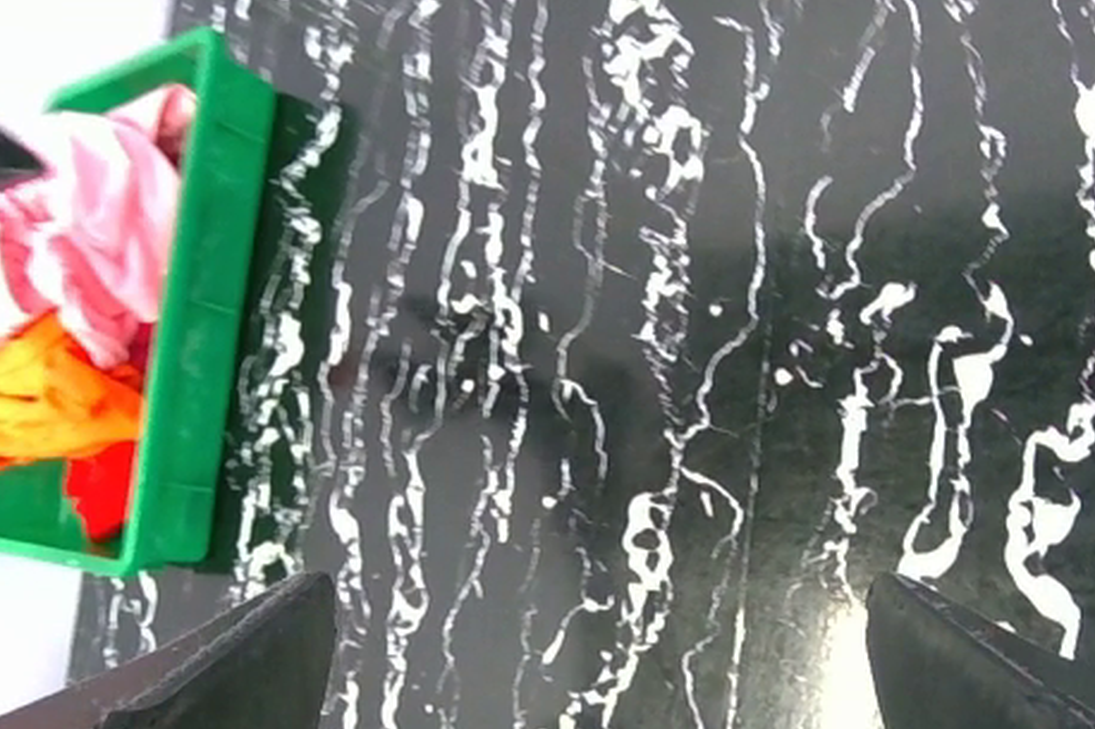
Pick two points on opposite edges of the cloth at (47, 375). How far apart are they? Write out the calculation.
Real span: about 9.5 cm
Edge pixels: (39, 320), (60, 457)
Apparent span = sqrt((60 - 39)^2 + (457 - 320)^2) = 139 px
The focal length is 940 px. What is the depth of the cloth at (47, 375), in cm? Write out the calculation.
Depth = focal length * real span / apparent span = 940 * 9.5 / 139 = 64.2 cm
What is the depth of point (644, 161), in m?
0.46
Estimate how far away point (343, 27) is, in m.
0.63
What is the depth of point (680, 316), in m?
0.44
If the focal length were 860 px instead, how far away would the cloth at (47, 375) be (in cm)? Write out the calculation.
Depth = focal length * real span / apparent span = 860 * 9.5 / 139 = 58.8 cm
